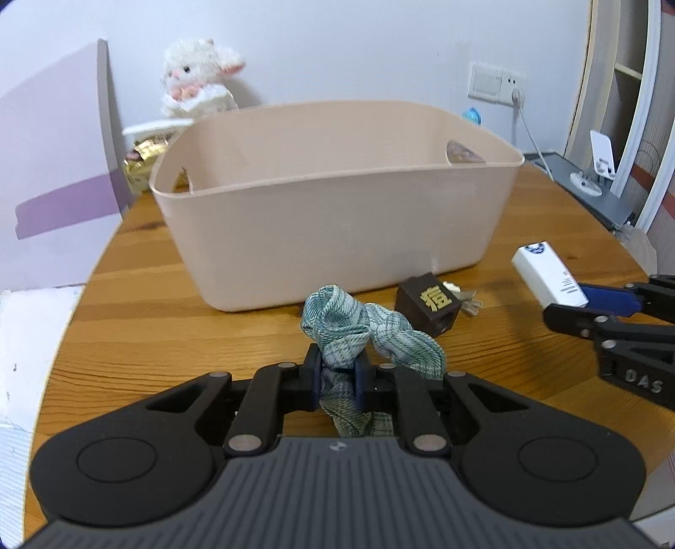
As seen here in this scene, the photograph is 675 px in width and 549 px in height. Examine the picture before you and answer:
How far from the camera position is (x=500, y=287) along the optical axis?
277 millimetres

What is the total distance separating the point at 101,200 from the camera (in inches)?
20.09

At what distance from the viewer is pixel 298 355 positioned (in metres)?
0.23

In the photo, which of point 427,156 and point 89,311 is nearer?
point 89,311

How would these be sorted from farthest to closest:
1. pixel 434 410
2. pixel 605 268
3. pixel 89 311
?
pixel 605 268 → pixel 89 311 → pixel 434 410

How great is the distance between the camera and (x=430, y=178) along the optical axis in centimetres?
18.9

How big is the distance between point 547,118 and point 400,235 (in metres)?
0.80

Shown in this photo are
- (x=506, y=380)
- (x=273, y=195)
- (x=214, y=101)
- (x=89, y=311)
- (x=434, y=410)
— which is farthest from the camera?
(x=214, y=101)

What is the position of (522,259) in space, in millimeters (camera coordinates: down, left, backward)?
(-11, -131, -197)

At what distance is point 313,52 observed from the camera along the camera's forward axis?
50.7 centimetres

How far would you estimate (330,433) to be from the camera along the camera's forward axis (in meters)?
0.18

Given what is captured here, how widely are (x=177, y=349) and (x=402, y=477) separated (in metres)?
0.22

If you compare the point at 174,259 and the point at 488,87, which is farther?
the point at 488,87

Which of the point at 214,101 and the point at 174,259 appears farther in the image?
the point at 214,101

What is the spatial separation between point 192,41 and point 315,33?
0.24 meters

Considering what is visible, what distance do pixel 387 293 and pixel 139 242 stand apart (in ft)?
0.96

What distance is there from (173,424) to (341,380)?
0.08 metres

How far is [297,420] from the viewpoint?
0.615ft

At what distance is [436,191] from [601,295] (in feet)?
0.47

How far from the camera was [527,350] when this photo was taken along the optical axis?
0.22 m

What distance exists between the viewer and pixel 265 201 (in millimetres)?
174

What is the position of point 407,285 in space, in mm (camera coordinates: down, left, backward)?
(8, -52, -232)

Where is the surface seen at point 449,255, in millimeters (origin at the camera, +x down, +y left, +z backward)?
(-17, -96, -258)
